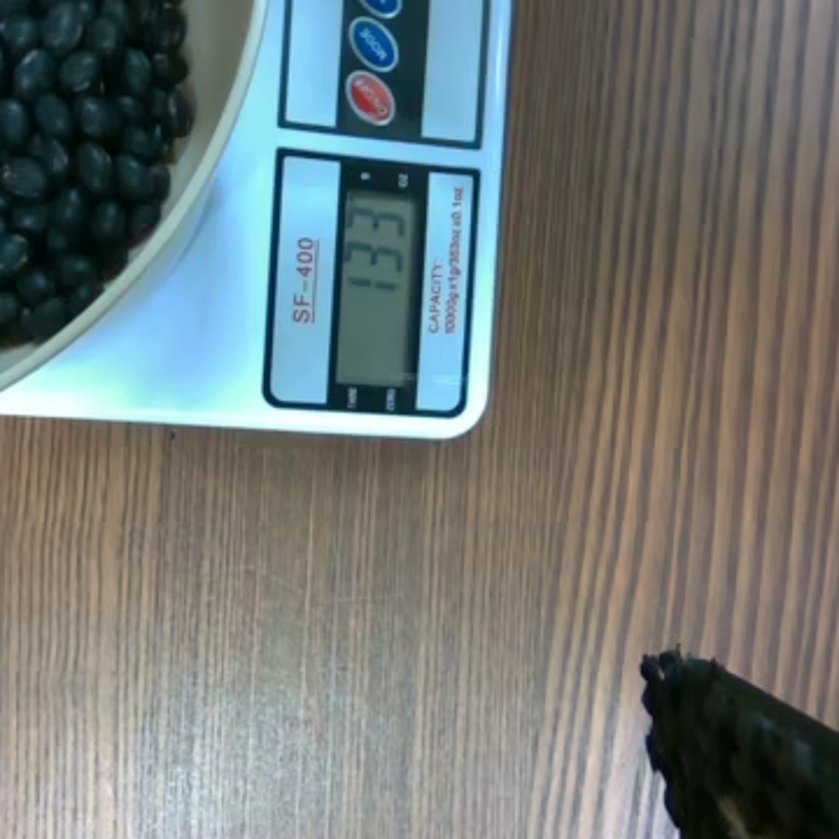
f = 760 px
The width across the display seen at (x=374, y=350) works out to 2 centimeters.
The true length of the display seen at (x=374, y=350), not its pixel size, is 5 centimeters.
